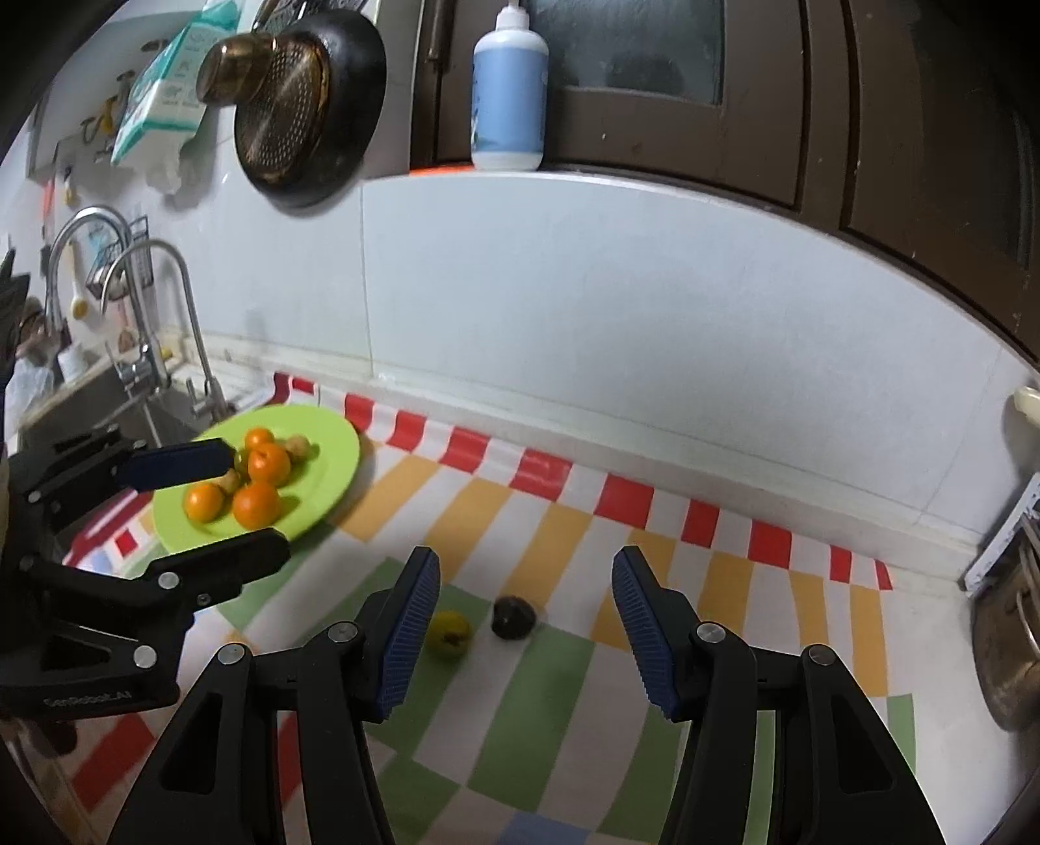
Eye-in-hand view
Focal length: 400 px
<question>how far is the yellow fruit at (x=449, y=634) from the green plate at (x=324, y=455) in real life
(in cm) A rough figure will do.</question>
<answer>22 cm</answer>
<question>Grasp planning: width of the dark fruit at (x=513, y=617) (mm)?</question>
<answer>26 mm</answer>
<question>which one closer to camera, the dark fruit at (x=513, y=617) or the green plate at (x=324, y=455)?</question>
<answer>the dark fruit</answer>
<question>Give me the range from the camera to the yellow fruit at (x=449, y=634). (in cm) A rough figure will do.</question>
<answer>20 cm</answer>
